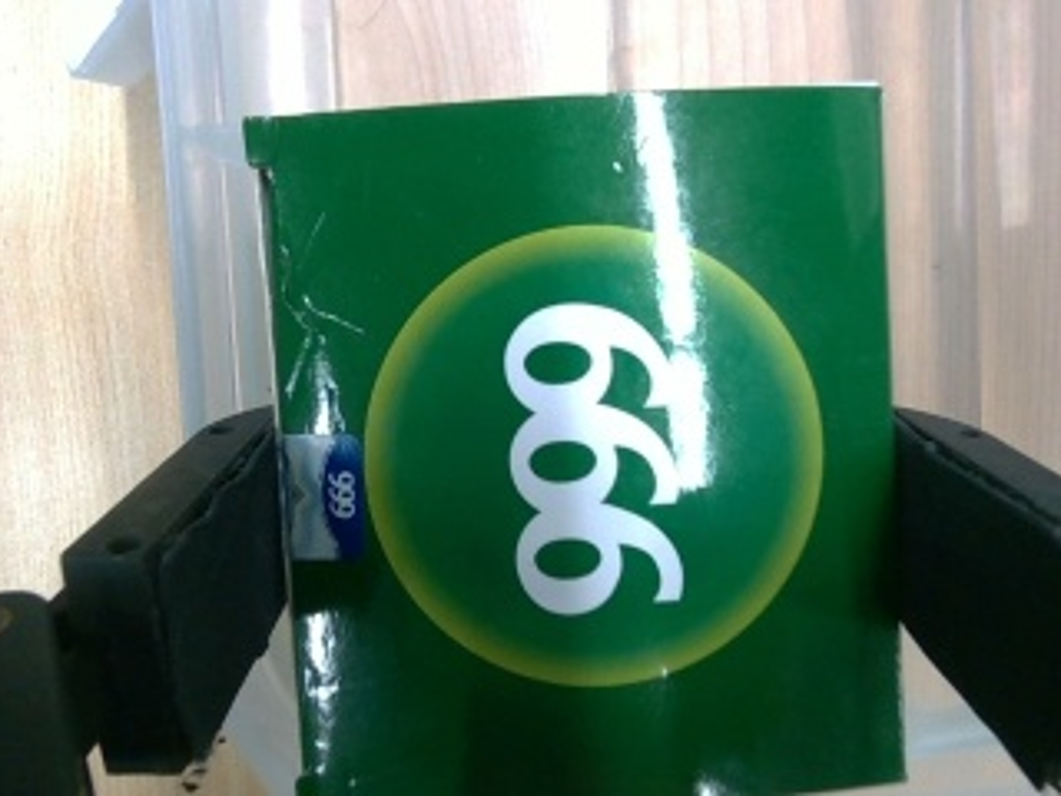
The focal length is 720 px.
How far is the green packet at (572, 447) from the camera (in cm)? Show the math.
Real size ≈ 7.0 cm
Endpoints: (282, 459), (891, 435)
Apparent size = √((891 - 282)² + (459 - 435)²) = 609 px
Depth = focal length · real size / apparent size = 720 · 7.0 / 609 = 8.3 cm
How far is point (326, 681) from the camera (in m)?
0.084
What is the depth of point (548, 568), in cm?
8.2
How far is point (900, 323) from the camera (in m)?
0.202
